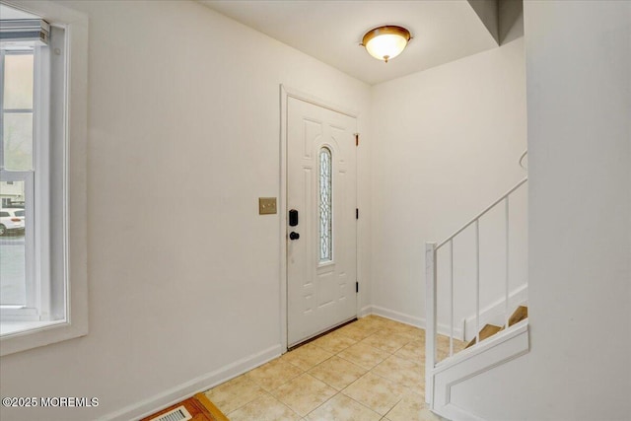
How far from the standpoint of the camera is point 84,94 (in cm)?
152

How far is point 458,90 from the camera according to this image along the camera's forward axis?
107 inches

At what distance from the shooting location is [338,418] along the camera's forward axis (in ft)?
5.70

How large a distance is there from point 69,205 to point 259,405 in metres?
1.54

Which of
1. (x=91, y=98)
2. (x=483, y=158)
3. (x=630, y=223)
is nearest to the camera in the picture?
(x=630, y=223)

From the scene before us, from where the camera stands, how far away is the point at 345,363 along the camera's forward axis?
2328 mm

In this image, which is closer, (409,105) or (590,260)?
(590,260)

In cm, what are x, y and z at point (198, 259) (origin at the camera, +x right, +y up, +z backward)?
(-76, -32, -197)

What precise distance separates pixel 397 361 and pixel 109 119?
8.24ft

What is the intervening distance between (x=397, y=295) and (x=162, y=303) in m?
2.26

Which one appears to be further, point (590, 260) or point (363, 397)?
point (363, 397)

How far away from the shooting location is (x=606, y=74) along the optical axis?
4.27 ft

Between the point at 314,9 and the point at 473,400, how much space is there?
256cm

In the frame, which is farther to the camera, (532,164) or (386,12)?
(386,12)

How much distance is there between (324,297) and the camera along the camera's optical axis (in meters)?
2.84

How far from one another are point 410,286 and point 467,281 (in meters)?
0.55

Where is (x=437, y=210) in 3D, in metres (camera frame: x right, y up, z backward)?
(1.16, 0.00, -2.88)

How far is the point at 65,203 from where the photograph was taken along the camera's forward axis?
4.88ft

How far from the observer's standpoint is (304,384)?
206 centimetres

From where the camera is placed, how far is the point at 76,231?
151 centimetres

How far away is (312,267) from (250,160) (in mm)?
1105

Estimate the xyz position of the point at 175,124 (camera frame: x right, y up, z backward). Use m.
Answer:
(-0.86, 0.53, -1.87)

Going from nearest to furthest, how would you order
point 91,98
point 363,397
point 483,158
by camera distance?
1. point 91,98
2. point 363,397
3. point 483,158
